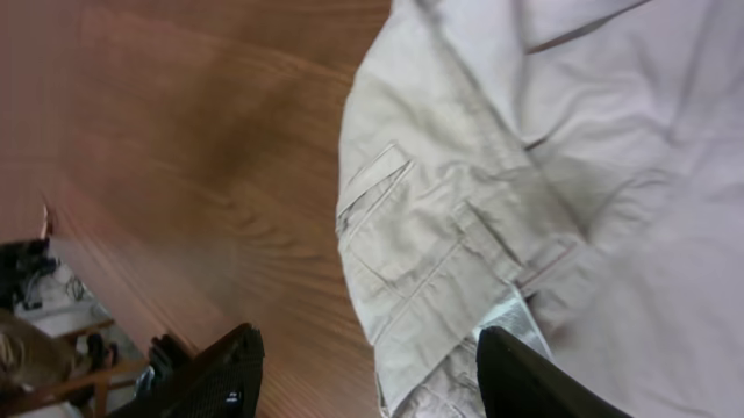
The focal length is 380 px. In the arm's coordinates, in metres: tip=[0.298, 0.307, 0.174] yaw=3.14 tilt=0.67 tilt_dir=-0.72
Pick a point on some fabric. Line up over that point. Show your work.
Fabric: at (543, 163)
Going straight down, the gripper lands at: (511, 259)
Offset right in the picture ≈ 0.019 m
Offset up in the picture ≈ 0.063 m
Picture right, in the arm's axes = (cos(yaw), sin(yaw)) = (cos(3.14), sin(3.14)) = (-1.000, 0.002)
Picture up, in the arm's axes = (-sin(yaw), cos(yaw)) = (-0.002, -1.000)
Move = offset right × picture right + offset up × picture up = 0.019 × (-1.000, 0.002) + 0.063 × (-0.002, -1.000) = (-0.019, -0.063) m
Target = tip + move = (0.298, 0.307) + (-0.019, -0.063) = (0.279, 0.244) m
Length of the move = √((-0.019)² + (-0.063)²) = 0.066 m
Already lined up (within 0.02 m)? 0.066 ≥ 0.02, so no
